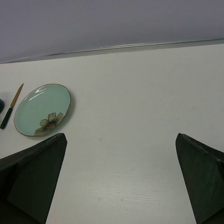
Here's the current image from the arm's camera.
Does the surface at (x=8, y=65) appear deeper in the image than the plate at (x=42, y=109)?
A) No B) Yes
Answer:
B
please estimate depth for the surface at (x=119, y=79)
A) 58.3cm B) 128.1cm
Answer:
A
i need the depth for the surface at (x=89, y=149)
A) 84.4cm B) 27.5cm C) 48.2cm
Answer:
C
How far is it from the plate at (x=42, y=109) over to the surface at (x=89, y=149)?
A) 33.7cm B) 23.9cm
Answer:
B
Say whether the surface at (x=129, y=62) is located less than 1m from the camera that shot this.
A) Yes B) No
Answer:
A
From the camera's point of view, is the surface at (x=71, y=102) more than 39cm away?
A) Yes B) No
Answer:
A
